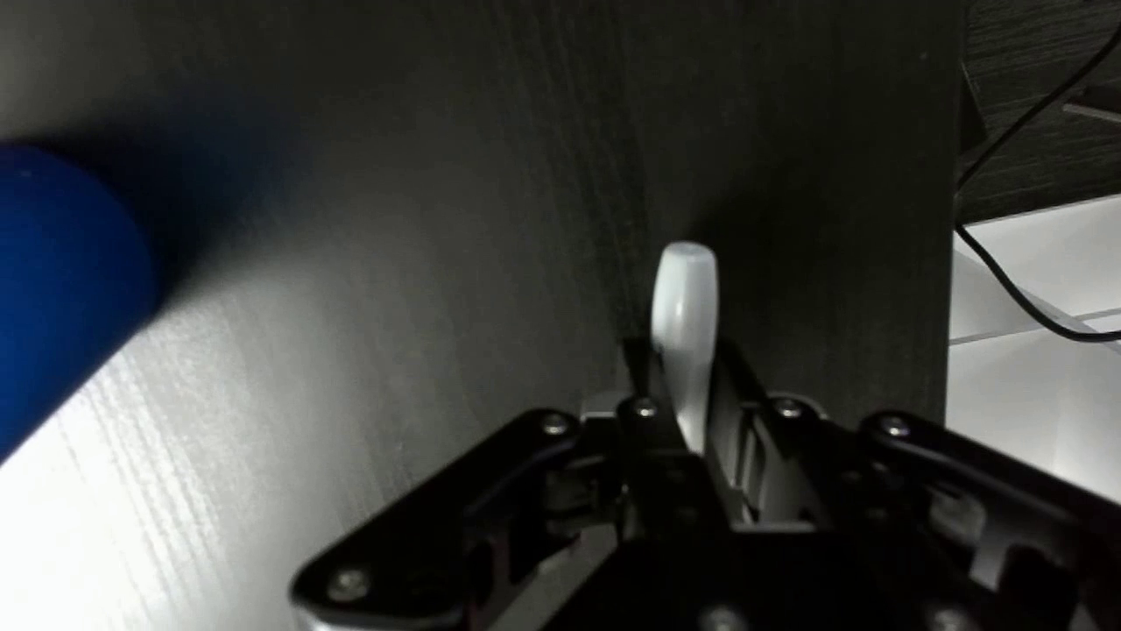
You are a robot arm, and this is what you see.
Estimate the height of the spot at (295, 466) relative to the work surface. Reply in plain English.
Its height is 0.0 cm.
